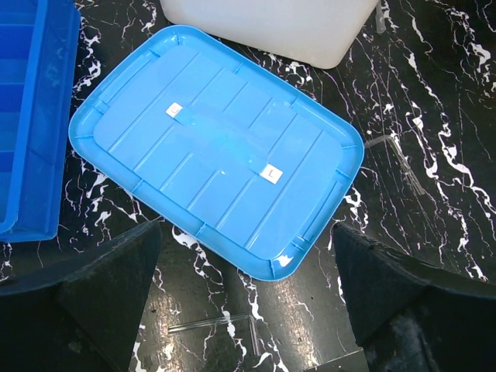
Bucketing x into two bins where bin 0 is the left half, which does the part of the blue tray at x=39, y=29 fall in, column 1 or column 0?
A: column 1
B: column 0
B
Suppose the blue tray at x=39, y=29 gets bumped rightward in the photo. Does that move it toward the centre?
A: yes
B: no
A
